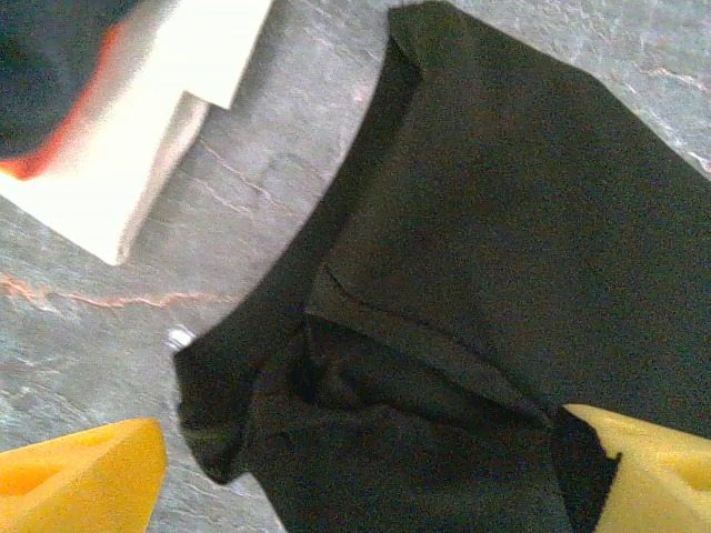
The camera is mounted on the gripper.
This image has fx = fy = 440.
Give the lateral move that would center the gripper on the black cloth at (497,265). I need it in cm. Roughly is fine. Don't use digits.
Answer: Right: five centimetres
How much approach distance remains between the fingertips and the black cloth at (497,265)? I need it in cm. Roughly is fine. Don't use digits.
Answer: Seven centimetres
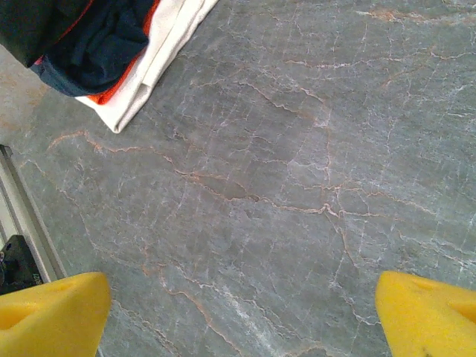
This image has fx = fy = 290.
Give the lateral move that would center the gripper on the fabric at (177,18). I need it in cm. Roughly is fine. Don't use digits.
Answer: Left: seven centimetres
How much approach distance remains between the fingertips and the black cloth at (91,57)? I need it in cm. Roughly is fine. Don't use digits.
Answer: Twenty-five centimetres
